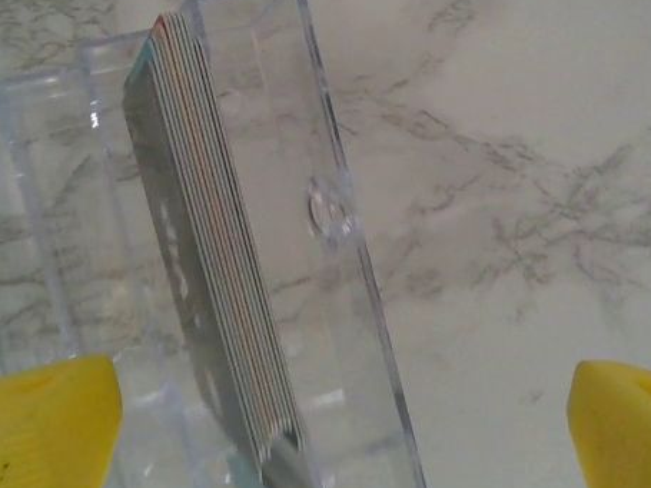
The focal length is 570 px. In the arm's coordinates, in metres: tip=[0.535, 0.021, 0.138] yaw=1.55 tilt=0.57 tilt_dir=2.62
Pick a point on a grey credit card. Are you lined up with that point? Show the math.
Grey credit card: at (188, 171)
Going straight down, the gripper lands at: (253, 285)
Gap right in the picture ≈ -0.026 m
Gap up in the picture ≈ 0.036 m
Picture right, in the arm's axes = (cos(yaw), sin(yaw)) = (cos(1.55), sin(1.55)) = (0.021, 1.000)
Picture up, in the arm's axes = (-sin(yaw), cos(yaw)) = (-1.000, 0.021)
Move = gap right × picture right + gap up × picture up = -0.026 × (0.021, 1.000) + 0.036 × (-1.000, 0.021) = (-0.037, -0.025) m
Goal = tip + move = (0.535, 0.021) + (-0.037, -0.025) = (0.498, -0.004) m
Length of the move = √((-0.037)² + (-0.025)²) = 0.045 m
Lined up (within 0.02 m)? 0.045 ≥ 0.02, so no
